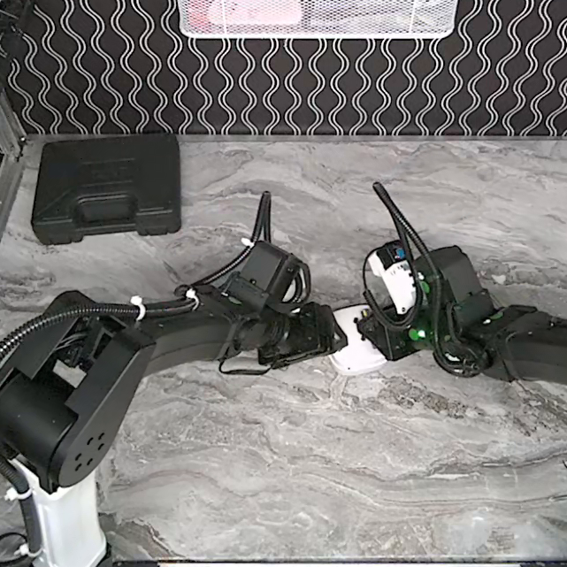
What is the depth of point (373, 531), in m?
0.812
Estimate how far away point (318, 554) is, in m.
0.796
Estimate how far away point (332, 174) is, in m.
1.181
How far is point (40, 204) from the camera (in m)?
1.053
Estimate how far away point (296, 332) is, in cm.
84.4
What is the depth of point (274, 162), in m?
1.204
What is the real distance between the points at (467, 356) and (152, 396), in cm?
45.2
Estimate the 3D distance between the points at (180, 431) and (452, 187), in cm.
62.2
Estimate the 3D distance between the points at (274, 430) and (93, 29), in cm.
70.3
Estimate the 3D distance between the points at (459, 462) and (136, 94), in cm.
81.5
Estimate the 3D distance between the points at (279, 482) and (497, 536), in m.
0.276
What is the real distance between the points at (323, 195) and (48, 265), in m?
0.471
